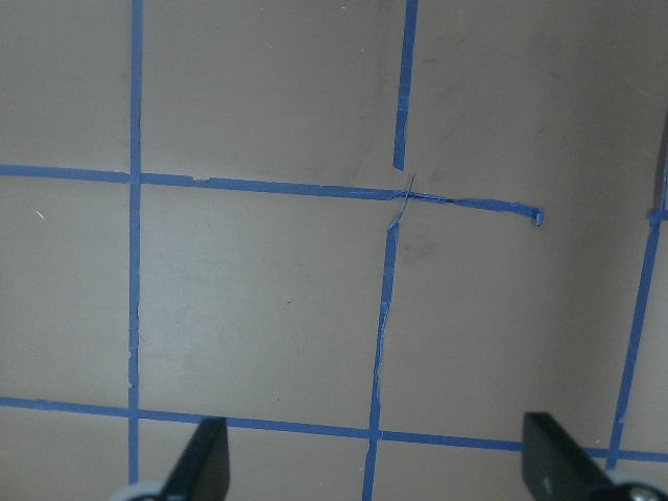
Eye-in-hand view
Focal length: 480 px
camera to the spot at pixel (103, 134) distance pls
a) 98 cm
b) 66 cm
c) 145 cm
d) 45 cm
-> d)
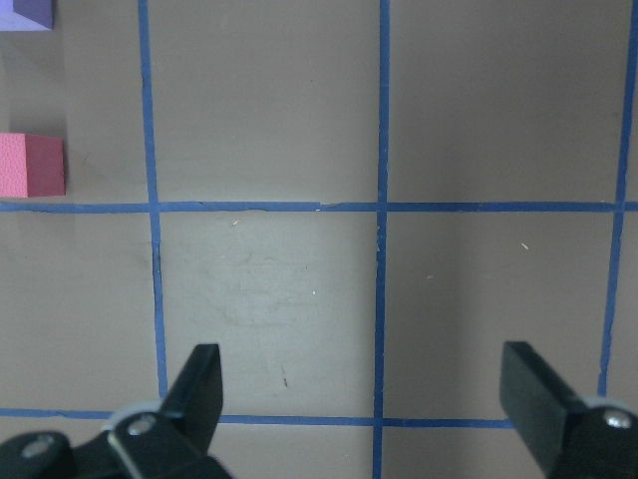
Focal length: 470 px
camera to the spot at pixel (262, 306) distance pls
a) 110 cm
b) 23 cm
c) 50 cm
d) 10 cm
-> c)
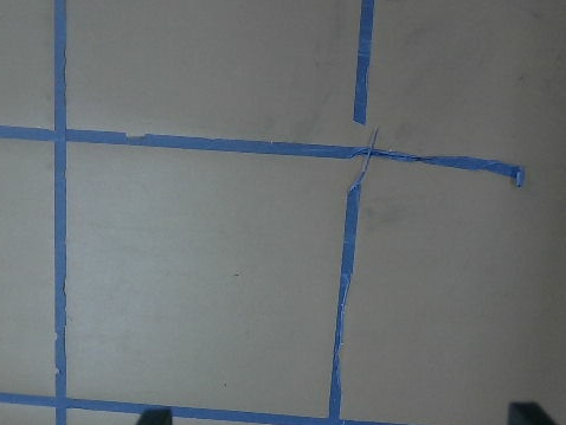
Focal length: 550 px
camera to the spot at pixel (512, 417) distance pls
a) 14 cm
b) 7 cm
-> a)
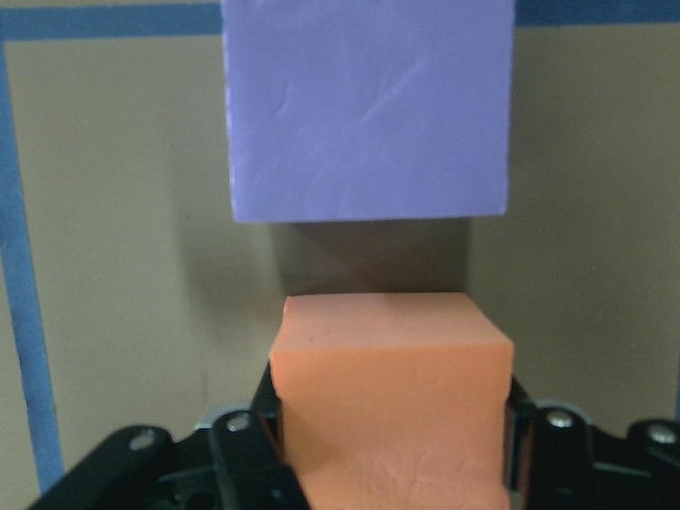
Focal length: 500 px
camera to the spot at pixel (281, 315) distance pls
a) 4 cm
b) 9 cm
c) 18 cm
d) 2 cm
-> c)
